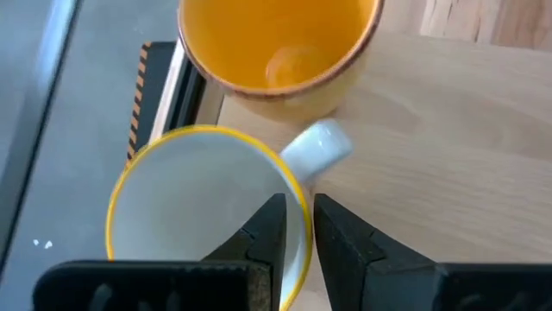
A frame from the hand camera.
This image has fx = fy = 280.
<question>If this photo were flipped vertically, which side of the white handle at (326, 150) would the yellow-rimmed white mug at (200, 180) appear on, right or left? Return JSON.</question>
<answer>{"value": "left"}</answer>
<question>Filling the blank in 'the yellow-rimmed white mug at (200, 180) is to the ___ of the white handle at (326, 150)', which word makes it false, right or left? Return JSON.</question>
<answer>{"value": "right"}</answer>
